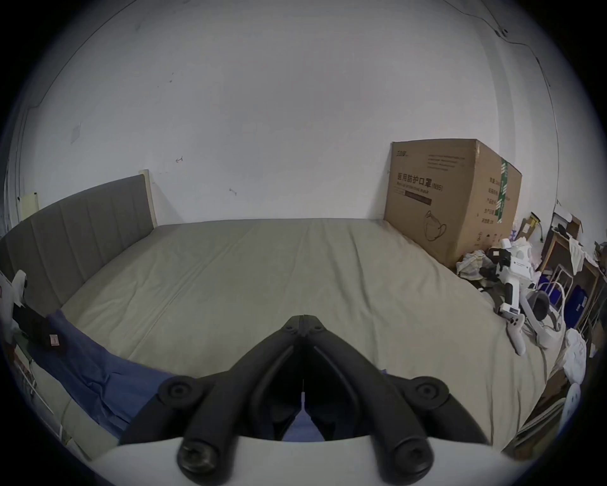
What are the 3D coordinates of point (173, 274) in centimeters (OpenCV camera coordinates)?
(-41.8, 9.9, 47.4)

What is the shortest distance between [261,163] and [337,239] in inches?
22.34

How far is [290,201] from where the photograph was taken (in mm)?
983

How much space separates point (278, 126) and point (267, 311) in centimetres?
87.8

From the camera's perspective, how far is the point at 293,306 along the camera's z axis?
1.288 feet

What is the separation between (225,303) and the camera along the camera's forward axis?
1.272ft

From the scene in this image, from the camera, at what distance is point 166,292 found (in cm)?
39.3

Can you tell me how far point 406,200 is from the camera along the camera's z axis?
2.708ft

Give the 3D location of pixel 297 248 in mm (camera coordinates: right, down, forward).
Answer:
(-19, 18, 664)

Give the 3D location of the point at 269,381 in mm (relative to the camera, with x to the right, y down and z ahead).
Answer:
(-13, 55, 57)

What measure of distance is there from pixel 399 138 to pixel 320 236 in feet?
2.592

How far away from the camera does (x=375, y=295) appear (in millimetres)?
427

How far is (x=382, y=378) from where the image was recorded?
5.1 cm

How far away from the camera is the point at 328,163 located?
913mm

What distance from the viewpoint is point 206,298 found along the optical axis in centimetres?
39.4

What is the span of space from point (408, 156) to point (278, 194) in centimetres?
73.7

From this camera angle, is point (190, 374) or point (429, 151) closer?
point (190, 374)

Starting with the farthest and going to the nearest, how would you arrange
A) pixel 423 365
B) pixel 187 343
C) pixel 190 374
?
pixel 187 343 → pixel 423 365 → pixel 190 374

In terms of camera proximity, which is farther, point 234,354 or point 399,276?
point 399,276

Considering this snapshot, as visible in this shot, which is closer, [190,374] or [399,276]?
[190,374]

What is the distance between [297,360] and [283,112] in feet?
3.351

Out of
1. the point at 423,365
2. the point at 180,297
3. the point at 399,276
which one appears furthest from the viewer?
the point at 399,276

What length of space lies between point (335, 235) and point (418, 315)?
495 millimetres
